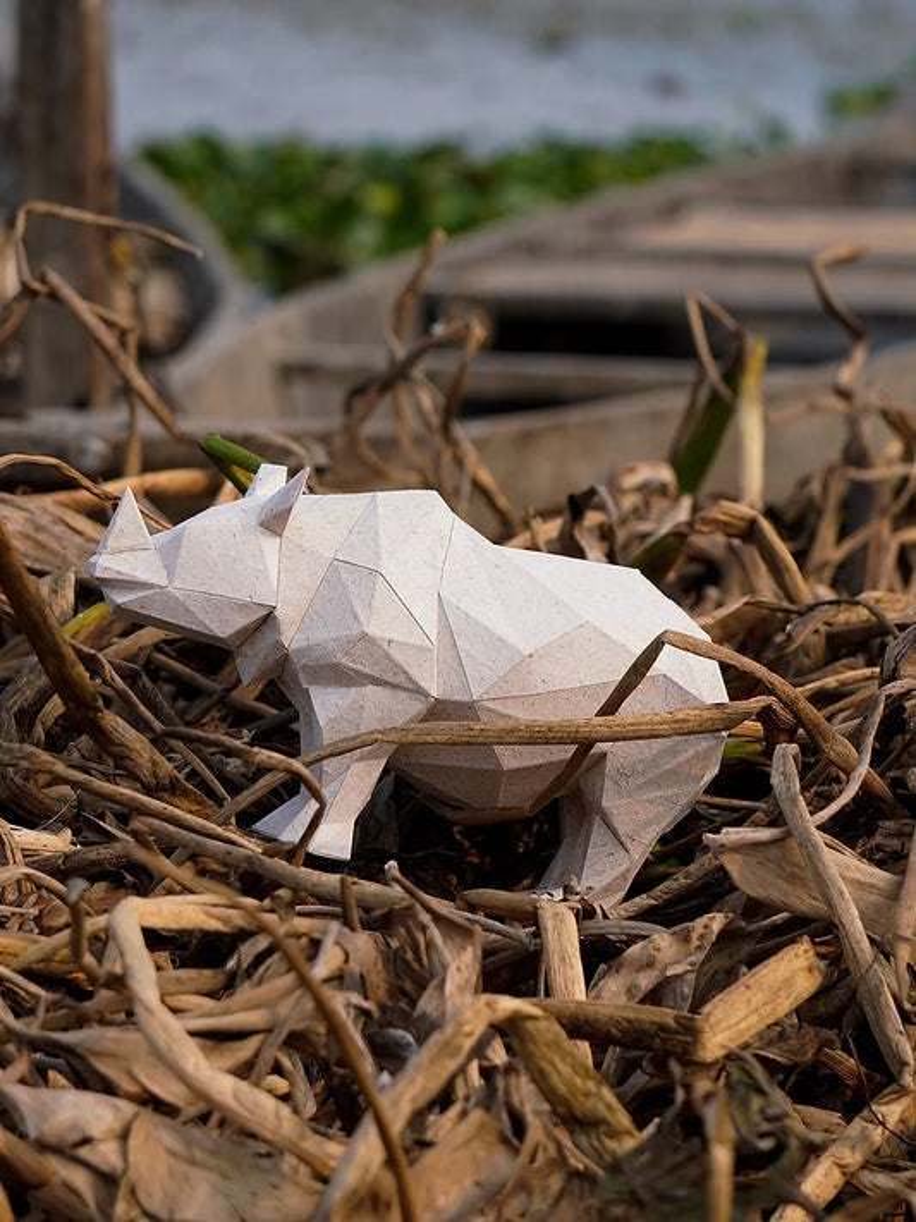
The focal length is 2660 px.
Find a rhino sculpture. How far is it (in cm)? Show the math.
Location: (430, 655)
Edges: (116, 521), (708, 779)
Size in pixels = √((708 - 116)² + (779 - 521)²) = 646 px
True size ≈ 23.0 cm
Depth = focal length × true size / size in pixels = 2660 × 23.0 / 646 = 94.7 cm
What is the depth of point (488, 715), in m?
0.936
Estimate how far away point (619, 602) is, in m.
0.969
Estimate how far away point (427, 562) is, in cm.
95.3
